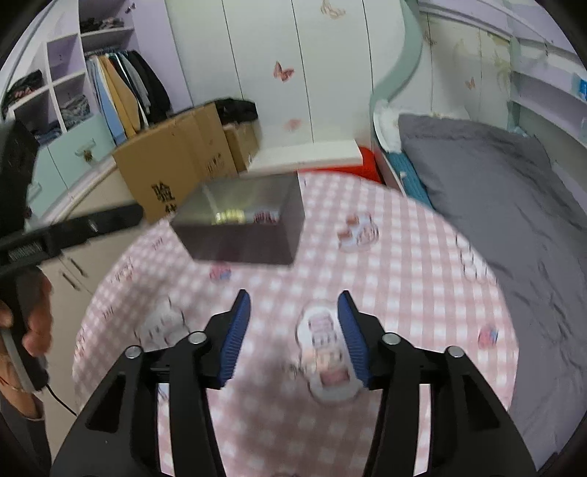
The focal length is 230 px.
Input: Give me the range from the camera to the spot at pixel 397,218. I need it in inches. No need to be exact. Digits only.
Output: 11
Input: Which one is less deep in the scene, the spot at pixel 177,144 or the spot at pixel 285,405?
Output: spot at pixel 285,405
Input: How much distance separates the camera from the spot at pixel 331,417 in inches? No need to be exact. Digits only.
Output: 5
